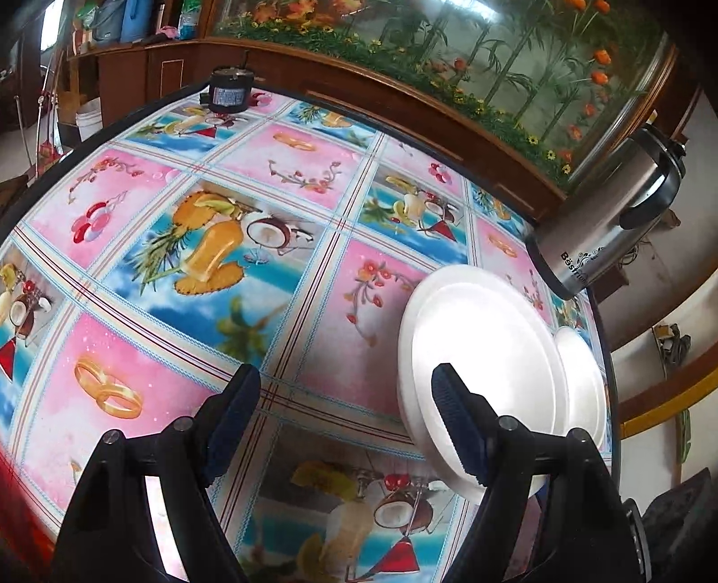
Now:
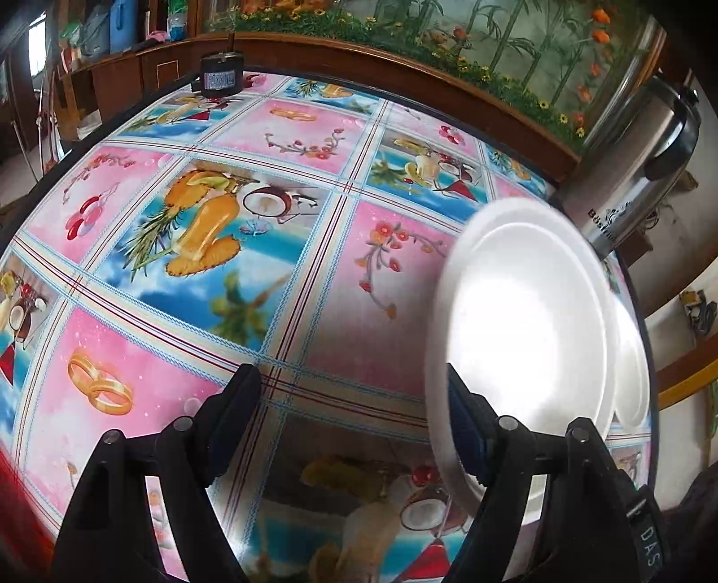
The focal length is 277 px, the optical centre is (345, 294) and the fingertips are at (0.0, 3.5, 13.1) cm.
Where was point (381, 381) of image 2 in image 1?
[362, 400]
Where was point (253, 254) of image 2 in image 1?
[255, 282]
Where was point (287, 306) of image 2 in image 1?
[285, 331]
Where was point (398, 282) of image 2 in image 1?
[379, 316]
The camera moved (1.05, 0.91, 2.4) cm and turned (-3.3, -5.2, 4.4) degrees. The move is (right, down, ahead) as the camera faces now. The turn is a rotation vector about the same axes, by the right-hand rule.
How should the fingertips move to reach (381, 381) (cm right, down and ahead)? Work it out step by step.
Same point in image 1: (362, 400)
Lens distortion: too large to triangulate
Depth ≈ 13.3 cm
Right of the camera ≈ 1.8 cm
Down from the camera ≈ 4.4 cm
Offset = (right, down, depth) - fingertips = (1.8, 4.4, 13.3) - (0.0, 3.5, 13.1) = (1.8, 0.9, 0.2) cm
Would closing now pinch that exact spot? yes
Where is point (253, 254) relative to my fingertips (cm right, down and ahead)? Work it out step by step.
Same point in image 1: (255, 282)
Lens distortion: small
Corrected for the turn = (255, 282) rotated by (3.3, 5.2, -4.4) degrees = (281, 272)
Disparity in x = 281 - 253 = 28 px
Pixels from centre = 281 - 345 = -64 px
Depth = (focal length · move right - pixels from centre · move ahead) / disparity = (277 · 1.05 - (-64) · 2.4) / 28 = (290.85 - (-153.6)) / 28 = 444.45 / 28 = 15.9 cm
Right of the camera ≈ -5.5 cm
Down from the camera ≈ -2.4 cm
Offset = (right, down, depth) - fingertips = (-5.5, -2.4, 15.9) - (0.0, 3.5, 13.1) = (-5.5, -5.9, 2.8) cm
Would closing now pinch that exact spot? no
